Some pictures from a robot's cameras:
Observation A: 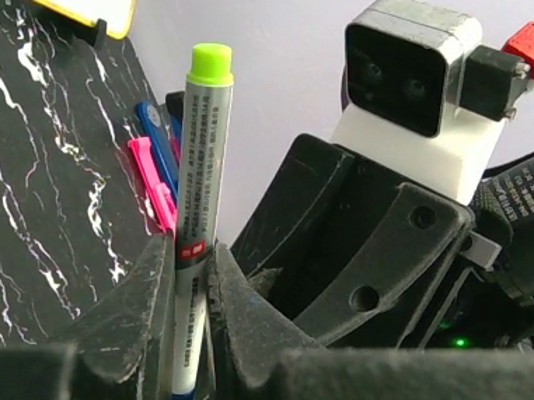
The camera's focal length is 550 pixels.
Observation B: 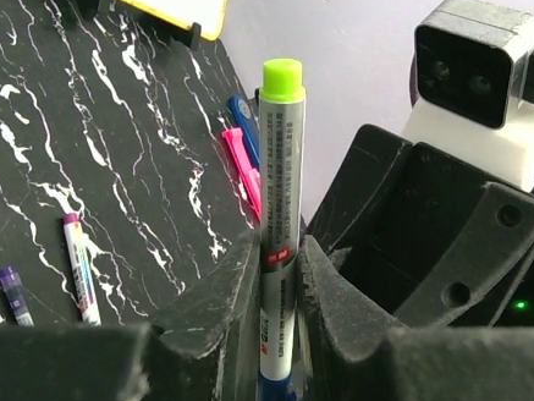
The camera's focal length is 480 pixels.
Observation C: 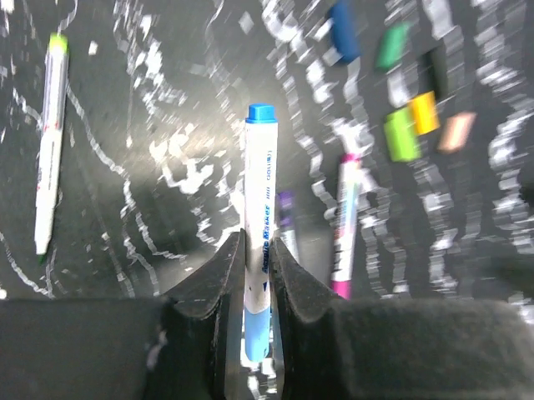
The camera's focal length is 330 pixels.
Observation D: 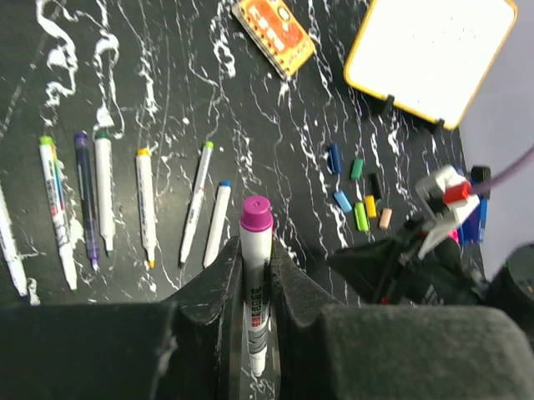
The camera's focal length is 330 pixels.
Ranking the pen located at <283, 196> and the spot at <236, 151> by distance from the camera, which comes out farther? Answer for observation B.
The spot at <236, 151>.
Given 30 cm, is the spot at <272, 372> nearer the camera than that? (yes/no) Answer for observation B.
Yes.
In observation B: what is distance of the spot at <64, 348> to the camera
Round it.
3 cm.
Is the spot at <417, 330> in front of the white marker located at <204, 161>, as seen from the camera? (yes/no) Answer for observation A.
No.
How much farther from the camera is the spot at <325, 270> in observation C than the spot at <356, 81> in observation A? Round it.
4 cm.
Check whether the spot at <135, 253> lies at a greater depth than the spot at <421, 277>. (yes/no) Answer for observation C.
No.
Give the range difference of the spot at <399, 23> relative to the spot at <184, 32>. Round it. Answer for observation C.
4 cm.
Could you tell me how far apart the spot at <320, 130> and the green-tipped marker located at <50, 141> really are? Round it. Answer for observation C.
18 cm.
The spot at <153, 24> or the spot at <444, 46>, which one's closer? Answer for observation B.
The spot at <444, 46>.
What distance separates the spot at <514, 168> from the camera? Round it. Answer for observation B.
18 cm.
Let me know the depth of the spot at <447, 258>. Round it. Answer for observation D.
32 cm.
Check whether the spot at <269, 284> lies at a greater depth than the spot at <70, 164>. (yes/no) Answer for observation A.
No.
